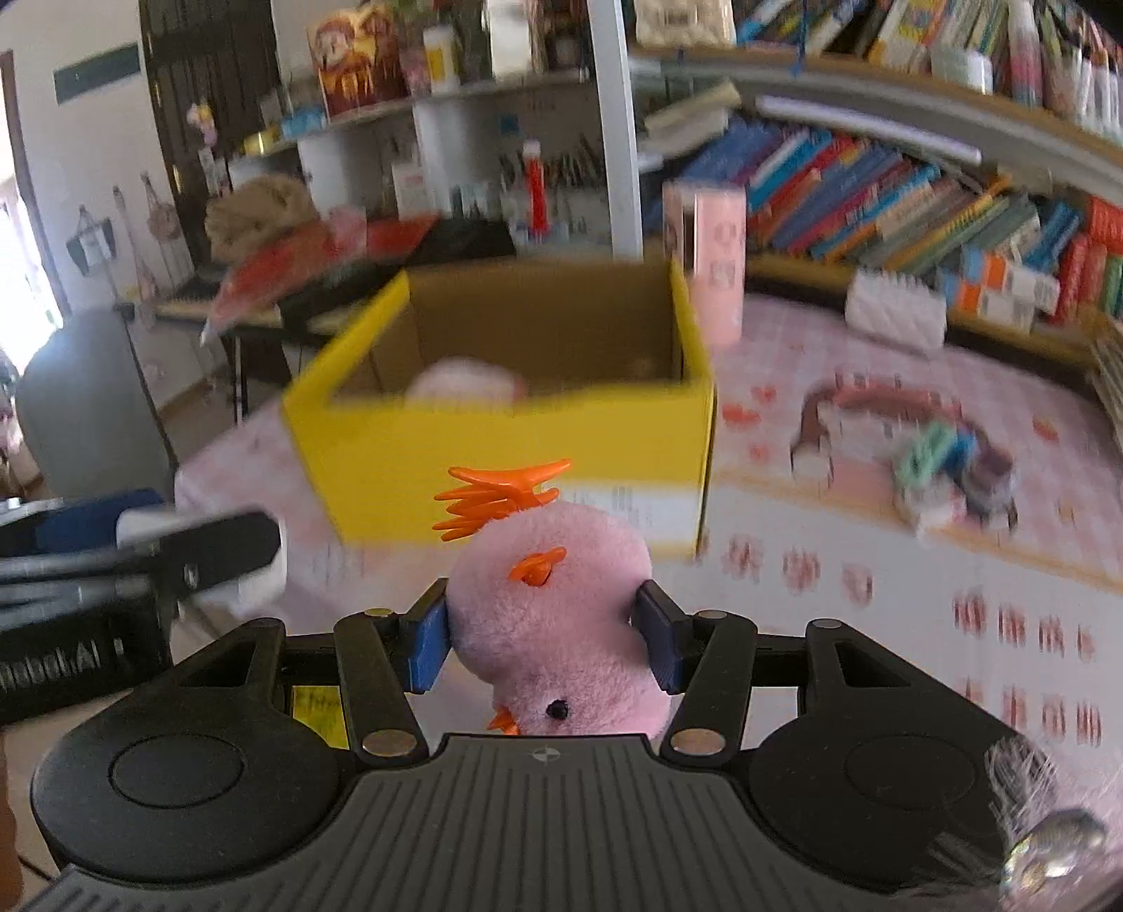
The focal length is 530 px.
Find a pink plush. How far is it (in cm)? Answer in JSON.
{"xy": [554, 618], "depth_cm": 11.2}
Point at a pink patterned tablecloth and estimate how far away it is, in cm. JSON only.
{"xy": [876, 561], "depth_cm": 27.9}
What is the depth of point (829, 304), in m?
0.582
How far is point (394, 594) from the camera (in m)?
0.306
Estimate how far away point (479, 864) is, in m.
0.039
